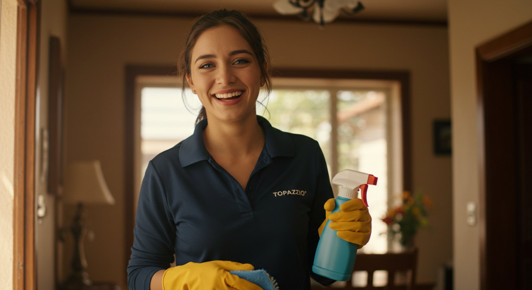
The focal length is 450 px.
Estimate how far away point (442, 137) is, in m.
4.512
